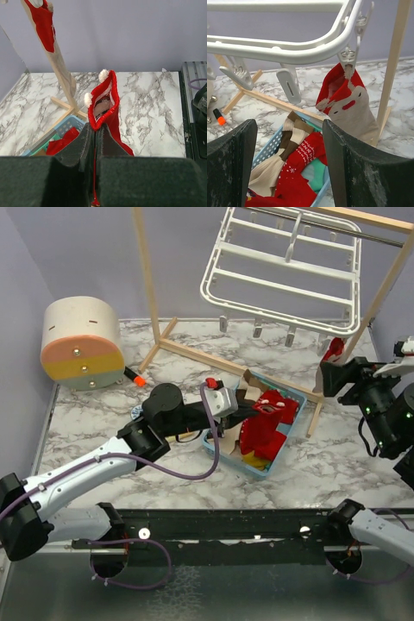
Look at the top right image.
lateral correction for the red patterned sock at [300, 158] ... right
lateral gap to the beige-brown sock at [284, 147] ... left 1.0 inches
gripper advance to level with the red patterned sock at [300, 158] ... 4.4 inches
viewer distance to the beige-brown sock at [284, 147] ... 21.5 inches
